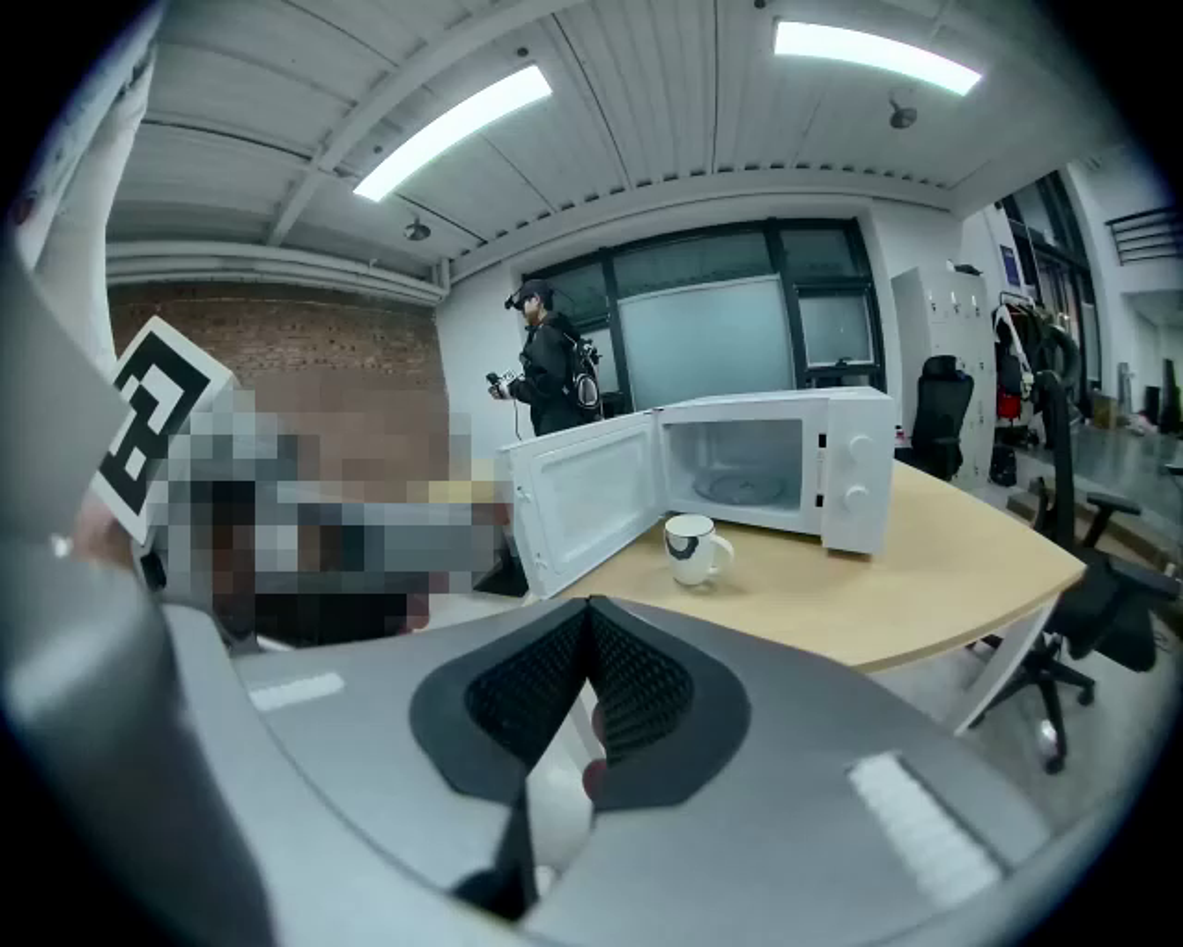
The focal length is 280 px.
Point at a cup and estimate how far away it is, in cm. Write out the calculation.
Location: (692, 541)
Edges: (667, 559), (717, 534)
Size in pixels = √((717 - 667)² + (559 - 534)²) = 56 px
Actual size ≈ 8.2 cm
Distance from the camera = focal length · actual size / size in pixels = 280 · 8.2 / 56 = 41.0 cm
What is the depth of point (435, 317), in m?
2.794
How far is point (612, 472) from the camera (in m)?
0.520
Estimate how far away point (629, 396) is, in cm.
268.4
